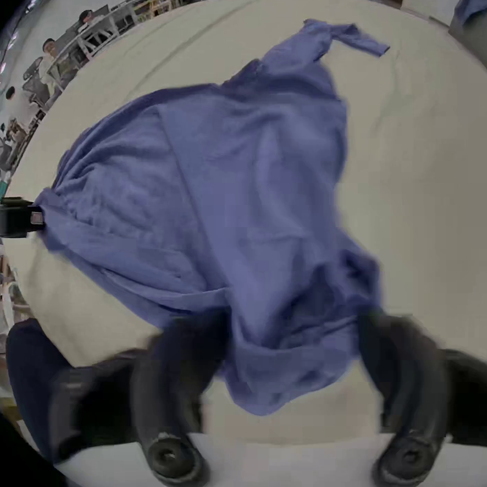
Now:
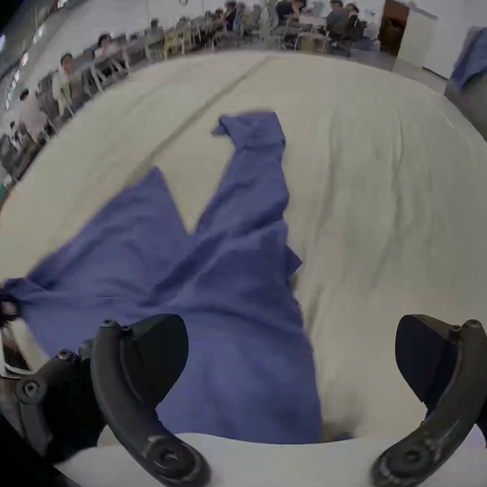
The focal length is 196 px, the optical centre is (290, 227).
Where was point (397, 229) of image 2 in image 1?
[397, 97]
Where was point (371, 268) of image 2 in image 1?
[373, 117]
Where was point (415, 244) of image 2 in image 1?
[416, 111]
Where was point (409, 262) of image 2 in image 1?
[412, 122]
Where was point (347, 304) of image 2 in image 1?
[351, 141]
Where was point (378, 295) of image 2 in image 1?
[384, 139]
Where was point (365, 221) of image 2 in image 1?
[363, 87]
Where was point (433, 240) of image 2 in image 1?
[436, 114]
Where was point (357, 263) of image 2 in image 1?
[358, 112]
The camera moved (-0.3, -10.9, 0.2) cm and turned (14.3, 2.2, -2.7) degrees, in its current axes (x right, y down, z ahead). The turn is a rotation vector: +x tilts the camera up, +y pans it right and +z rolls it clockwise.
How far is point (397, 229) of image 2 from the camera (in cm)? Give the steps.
In image 1: (397, 97)
Lens distortion: too large to triangulate
Depth ~ 22.8 cm
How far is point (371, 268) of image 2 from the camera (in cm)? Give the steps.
In image 1: (373, 117)
Lens distortion: too large to triangulate
Depth ~ 20.0 cm
